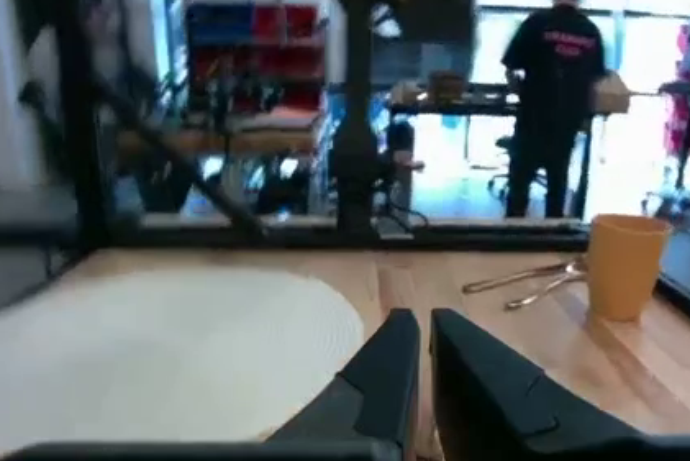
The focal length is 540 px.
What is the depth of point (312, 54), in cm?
336.7
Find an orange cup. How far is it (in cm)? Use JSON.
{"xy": [628, 237], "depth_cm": 53.1}
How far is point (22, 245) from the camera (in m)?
0.731
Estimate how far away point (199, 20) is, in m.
3.370
